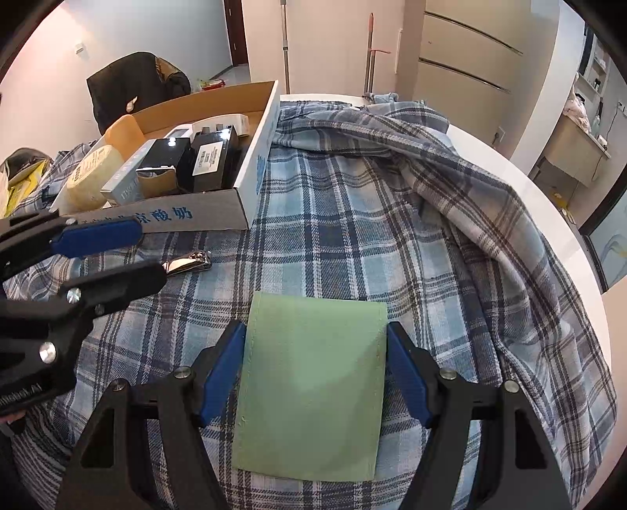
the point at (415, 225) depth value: 156 mm
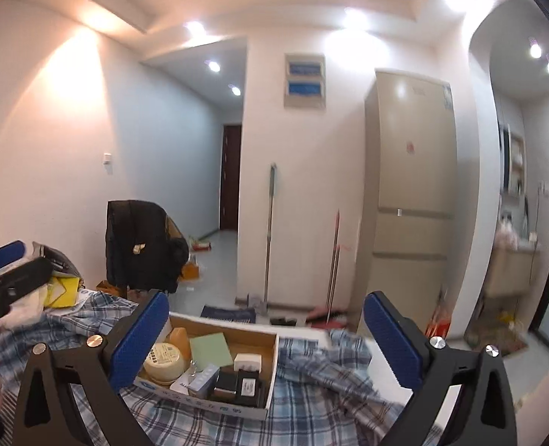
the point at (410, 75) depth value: 988 mm
